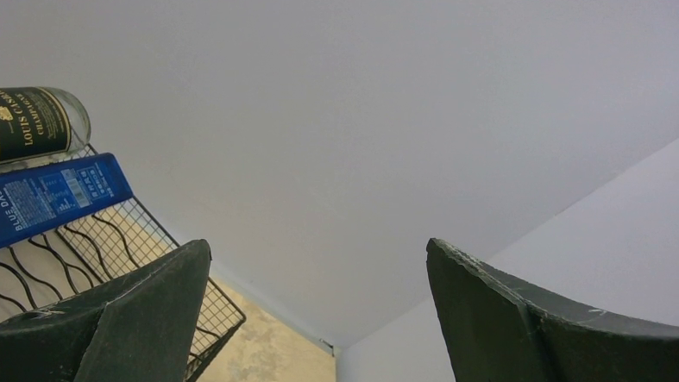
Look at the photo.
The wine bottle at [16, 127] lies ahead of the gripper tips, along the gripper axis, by 21.3 cm.
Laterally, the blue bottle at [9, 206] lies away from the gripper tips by 26.2 cm to the left.
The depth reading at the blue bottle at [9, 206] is 31.5 cm.
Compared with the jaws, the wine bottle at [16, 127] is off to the left.
